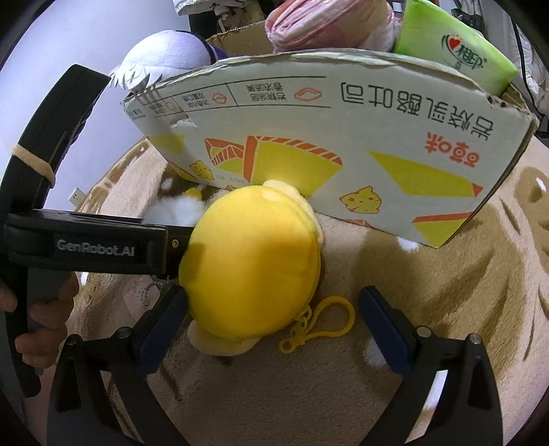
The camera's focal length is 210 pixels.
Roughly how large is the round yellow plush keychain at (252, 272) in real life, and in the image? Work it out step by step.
Physical size ≈ 7.7 cm
Opposite edges: (230, 191), (269, 334)
Apparent size = √((269 − 230)² + (334 − 191)²) = 148 px
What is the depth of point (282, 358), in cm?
10.7
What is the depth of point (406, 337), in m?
0.06
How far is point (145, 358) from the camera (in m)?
0.06
